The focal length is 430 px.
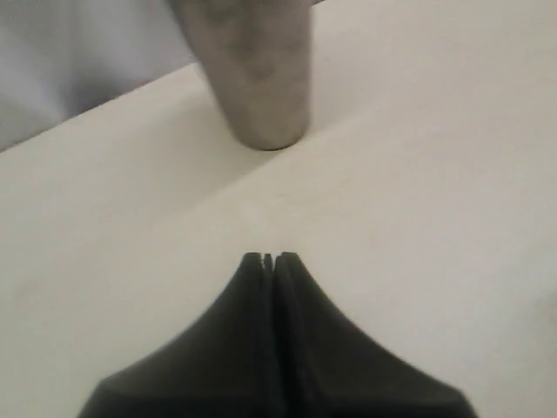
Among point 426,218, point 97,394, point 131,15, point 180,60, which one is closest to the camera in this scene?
point 97,394

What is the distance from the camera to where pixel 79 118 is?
0.351 metres

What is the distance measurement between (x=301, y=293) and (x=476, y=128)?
0.260m

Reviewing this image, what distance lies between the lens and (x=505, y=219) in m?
0.263

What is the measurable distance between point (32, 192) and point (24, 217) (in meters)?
0.020

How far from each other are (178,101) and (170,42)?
47 millimetres

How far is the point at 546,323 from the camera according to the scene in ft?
0.748

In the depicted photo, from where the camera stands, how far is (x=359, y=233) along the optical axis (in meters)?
0.268

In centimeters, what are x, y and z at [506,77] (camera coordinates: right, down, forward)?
(17.3, -8.4, 32.6)

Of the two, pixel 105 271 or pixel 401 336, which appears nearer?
pixel 401 336

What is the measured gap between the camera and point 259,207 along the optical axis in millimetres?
287

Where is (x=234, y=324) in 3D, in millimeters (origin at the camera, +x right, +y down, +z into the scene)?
(-8, 24, 77)

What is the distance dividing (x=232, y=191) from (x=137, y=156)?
0.084 metres

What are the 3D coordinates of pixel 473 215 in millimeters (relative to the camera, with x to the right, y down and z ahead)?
(121, 16, 266)

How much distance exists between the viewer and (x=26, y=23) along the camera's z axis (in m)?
0.281

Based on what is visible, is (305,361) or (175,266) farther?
(175,266)

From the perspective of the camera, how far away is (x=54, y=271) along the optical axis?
27.9 cm

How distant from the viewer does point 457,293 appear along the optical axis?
9.53 inches

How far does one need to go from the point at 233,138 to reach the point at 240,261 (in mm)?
101

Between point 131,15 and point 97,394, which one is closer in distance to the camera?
point 97,394

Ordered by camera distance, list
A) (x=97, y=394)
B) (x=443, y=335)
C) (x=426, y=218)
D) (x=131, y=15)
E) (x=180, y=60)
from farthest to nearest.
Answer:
1. (x=180, y=60)
2. (x=131, y=15)
3. (x=426, y=218)
4. (x=443, y=335)
5. (x=97, y=394)

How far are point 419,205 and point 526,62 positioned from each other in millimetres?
158

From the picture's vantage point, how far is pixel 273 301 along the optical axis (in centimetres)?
10.0
